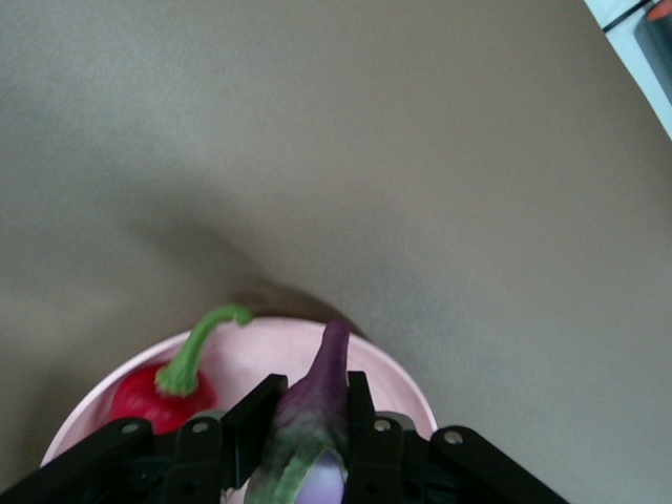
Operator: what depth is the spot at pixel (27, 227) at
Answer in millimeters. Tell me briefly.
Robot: Estimated at 178 mm.
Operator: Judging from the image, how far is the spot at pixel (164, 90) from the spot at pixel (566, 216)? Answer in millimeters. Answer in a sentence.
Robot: I'd say 235 mm.
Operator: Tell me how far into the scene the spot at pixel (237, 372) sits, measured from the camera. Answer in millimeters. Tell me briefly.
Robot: 205 mm from the camera.
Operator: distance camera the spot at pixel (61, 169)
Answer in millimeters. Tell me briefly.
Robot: Somewhere near 177 mm.
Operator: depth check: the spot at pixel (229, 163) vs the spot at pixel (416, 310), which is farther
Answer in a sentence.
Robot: The spot at pixel (416, 310), it's more distant.
